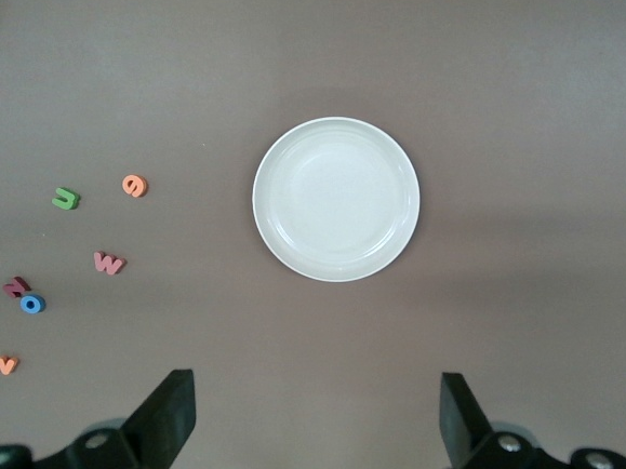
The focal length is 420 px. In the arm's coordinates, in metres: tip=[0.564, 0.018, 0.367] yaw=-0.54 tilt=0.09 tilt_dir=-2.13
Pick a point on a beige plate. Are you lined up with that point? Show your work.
Beige plate: pixel (336, 200)
Where the gripper would land: (337, 218)
Gap right in the image ≈ -0.001 m
Gap up in the image ≈ 0.023 m
Image right, in the arm's axes = (cos(yaw), sin(yaw)) = (cos(-0.54), sin(-0.54)) = (0.858, -0.514)
Image up, in the arm's axes = (-sin(yaw), cos(yaw)) = (0.514, 0.858)
Move = gap right × image right + gap up × image up = -0.001 × (0.858, -0.514) + 0.023 × (0.514, 0.858) = (0.011, 0.020) m
Target = tip + move = (0.564, 0.018) + (0.011, 0.020) = (0.575, 0.038) m
Length of the move = √(0.011² + 0.020²) = 0.023 m
Lined up (within 0.02 m)? 0.023 ≥ 0.02, so no
